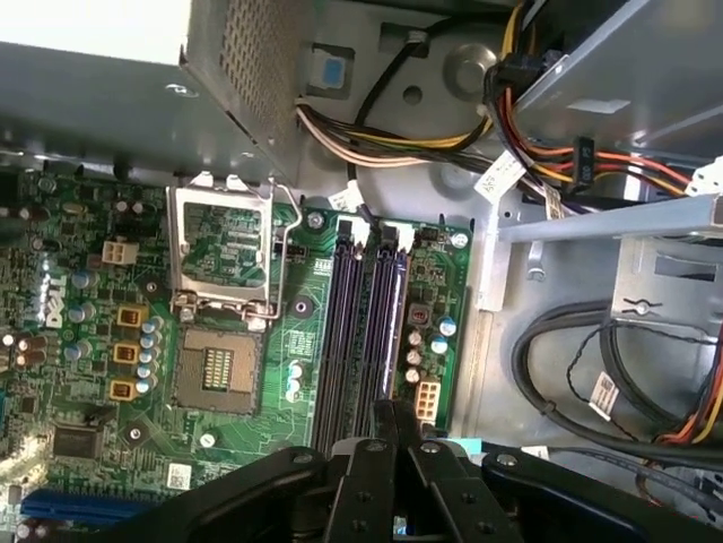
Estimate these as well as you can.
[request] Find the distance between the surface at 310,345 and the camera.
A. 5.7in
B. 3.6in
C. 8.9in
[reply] C
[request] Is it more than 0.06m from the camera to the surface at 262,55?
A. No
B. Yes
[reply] B
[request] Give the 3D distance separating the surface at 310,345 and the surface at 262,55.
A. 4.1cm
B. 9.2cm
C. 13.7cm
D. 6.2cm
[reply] C
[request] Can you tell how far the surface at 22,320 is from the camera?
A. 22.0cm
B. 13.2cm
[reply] A
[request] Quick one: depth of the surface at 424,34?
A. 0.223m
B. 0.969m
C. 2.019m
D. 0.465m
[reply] A
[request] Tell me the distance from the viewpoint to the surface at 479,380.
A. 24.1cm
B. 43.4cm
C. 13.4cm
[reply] A
